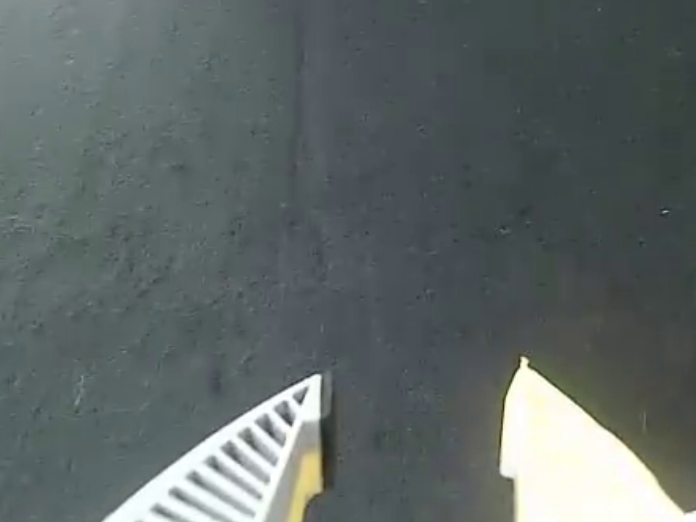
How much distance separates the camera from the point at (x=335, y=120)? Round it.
33 cm.

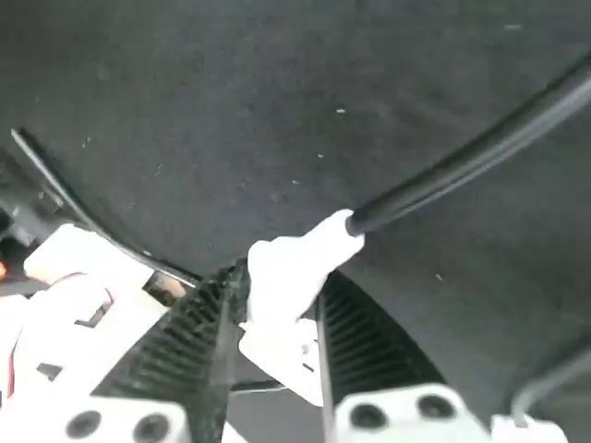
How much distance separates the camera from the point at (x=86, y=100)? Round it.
15 cm.

